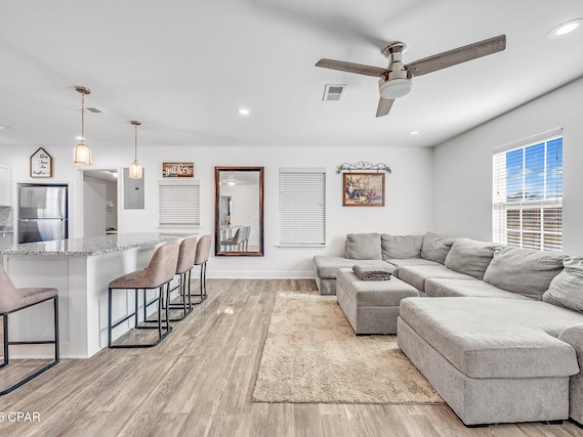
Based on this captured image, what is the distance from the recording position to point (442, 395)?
71.6 inches

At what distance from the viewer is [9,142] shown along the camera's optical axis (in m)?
5.14

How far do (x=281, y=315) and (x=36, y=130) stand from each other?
4.70m

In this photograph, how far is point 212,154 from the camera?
5.45 meters

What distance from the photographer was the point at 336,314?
3.43m

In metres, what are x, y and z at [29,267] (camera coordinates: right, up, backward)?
(-2.23, -0.42, -2.44)

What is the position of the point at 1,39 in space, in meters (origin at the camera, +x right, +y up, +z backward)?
(-2.13, 1.32, -2.10)

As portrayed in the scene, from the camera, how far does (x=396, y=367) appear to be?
222 centimetres

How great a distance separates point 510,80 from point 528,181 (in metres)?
1.31

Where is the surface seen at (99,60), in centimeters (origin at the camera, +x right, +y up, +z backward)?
(-161, 132, -240)

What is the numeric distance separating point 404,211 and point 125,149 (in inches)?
216

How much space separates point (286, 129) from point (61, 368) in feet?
12.2

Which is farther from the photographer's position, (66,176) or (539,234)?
(66,176)

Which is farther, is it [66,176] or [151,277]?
[66,176]

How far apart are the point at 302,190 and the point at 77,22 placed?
13.2 feet

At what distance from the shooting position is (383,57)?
7.71ft

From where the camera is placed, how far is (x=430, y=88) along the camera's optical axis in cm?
290

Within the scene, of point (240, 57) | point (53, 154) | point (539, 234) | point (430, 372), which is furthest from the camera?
point (53, 154)

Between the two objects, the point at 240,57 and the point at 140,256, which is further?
the point at 140,256

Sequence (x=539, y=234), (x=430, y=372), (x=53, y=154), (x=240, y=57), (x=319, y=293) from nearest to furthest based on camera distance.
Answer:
(x=430, y=372) → (x=240, y=57) → (x=539, y=234) → (x=319, y=293) → (x=53, y=154)

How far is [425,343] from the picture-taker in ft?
6.63

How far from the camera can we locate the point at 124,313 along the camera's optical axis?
2986 millimetres

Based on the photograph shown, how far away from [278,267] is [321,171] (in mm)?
2034
